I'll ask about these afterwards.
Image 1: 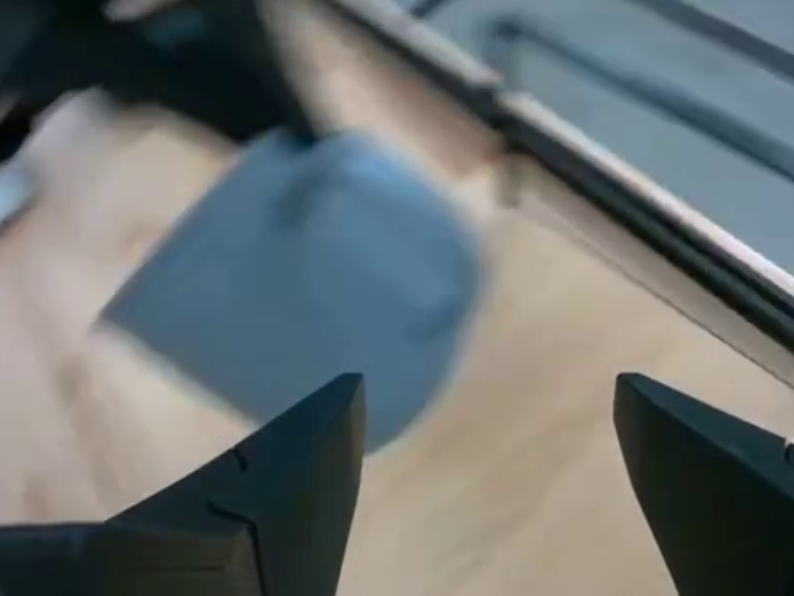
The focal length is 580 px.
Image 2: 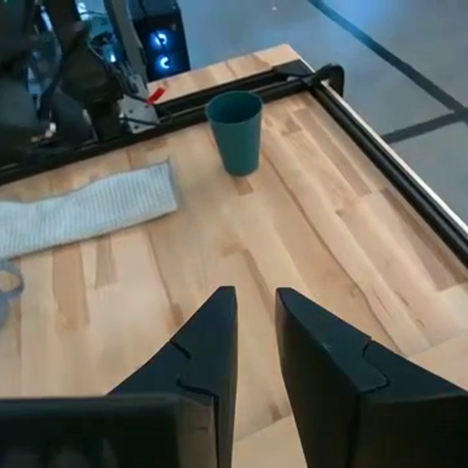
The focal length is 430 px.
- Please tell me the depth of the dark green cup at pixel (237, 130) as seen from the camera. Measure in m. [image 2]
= 0.581
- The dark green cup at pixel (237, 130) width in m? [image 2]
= 0.066
